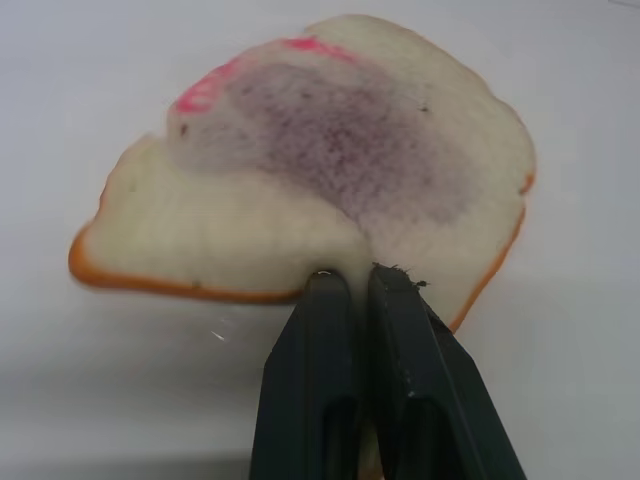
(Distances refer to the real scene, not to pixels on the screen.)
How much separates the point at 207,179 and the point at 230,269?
0.077ft

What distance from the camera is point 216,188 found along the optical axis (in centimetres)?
9.7

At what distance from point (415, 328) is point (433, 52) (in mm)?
108

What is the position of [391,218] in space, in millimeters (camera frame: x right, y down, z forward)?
(19, -6, 103)

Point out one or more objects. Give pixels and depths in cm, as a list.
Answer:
- bread slice (329,169): 10.5 cm

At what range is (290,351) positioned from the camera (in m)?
0.07

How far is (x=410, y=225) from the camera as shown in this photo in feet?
0.34

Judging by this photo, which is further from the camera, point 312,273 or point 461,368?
point 312,273

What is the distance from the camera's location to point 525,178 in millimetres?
127

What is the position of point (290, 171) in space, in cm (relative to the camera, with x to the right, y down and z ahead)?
(-0.7, -1.8, 10.2)

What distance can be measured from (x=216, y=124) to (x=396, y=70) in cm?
6.1

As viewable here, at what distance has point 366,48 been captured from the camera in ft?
0.42

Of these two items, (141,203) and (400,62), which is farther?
(400,62)

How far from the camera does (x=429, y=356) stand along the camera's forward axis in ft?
0.21

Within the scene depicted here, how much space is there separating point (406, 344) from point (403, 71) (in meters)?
0.10

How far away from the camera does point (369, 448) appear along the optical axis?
7.2 centimetres

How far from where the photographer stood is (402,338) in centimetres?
6.6

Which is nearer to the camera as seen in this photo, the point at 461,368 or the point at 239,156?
the point at 461,368
